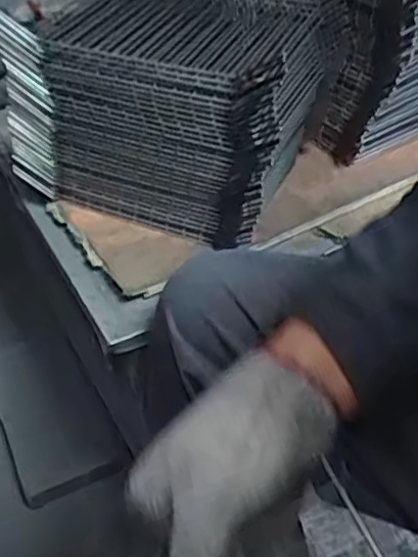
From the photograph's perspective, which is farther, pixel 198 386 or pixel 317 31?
pixel 317 31

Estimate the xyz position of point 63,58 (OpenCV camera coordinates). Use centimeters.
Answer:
(-14.0, -21.2, 64.1)

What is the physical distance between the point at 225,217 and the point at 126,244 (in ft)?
0.379

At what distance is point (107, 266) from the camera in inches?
26.94

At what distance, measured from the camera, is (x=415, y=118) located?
815mm

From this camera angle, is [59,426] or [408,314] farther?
[59,426]

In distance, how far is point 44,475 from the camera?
3.219 feet

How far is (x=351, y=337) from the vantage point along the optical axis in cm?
40.2

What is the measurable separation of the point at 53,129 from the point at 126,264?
158mm

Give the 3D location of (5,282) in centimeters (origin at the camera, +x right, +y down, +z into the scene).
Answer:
(-33.5, 0.7, 108.2)

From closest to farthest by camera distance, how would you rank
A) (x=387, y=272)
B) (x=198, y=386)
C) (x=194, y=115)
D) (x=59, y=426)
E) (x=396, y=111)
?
(x=387, y=272)
(x=198, y=386)
(x=194, y=115)
(x=396, y=111)
(x=59, y=426)

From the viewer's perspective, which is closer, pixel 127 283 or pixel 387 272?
pixel 387 272

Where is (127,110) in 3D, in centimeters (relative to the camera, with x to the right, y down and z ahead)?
(-8.1, -16.5, 65.3)

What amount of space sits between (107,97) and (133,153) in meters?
0.061

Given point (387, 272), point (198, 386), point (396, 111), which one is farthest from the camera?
point (396, 111)

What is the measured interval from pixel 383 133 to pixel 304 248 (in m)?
0.187

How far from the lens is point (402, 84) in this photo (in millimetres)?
748

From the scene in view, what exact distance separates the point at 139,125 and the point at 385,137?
32.0 cm

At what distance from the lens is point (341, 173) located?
80.4cm

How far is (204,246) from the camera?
0.702 metres

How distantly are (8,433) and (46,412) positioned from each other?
2.67 inches

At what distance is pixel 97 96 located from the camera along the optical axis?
653 millimetres

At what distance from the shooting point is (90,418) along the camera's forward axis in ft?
3.418
